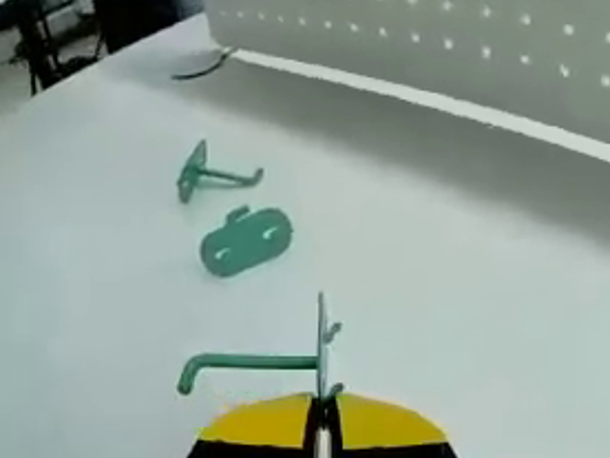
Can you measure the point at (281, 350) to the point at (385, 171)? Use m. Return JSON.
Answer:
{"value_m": 0.126}
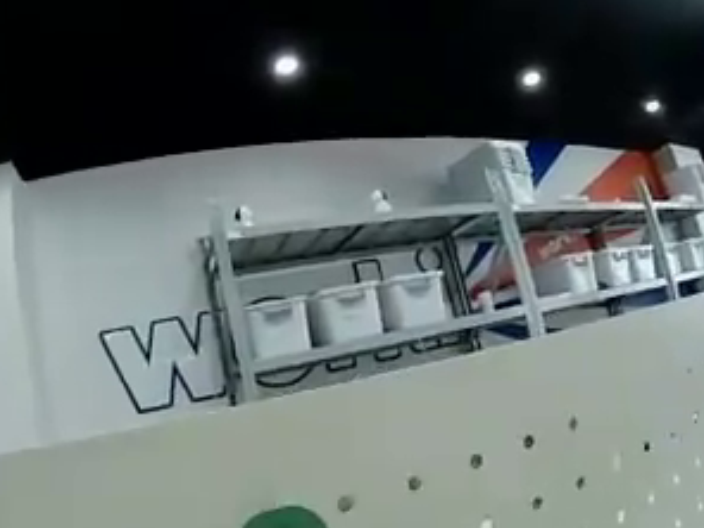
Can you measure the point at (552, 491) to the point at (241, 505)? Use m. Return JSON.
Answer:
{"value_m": 0.123}
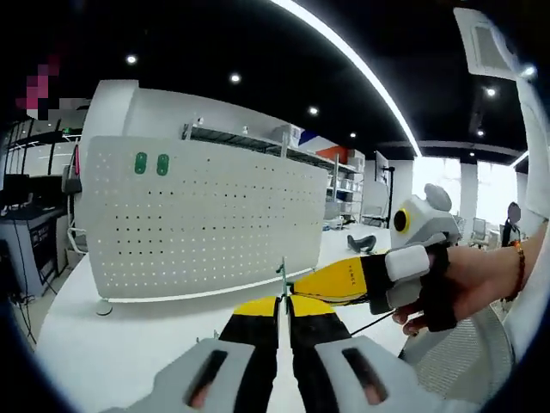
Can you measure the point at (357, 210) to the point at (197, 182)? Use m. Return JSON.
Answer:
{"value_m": 5.114}
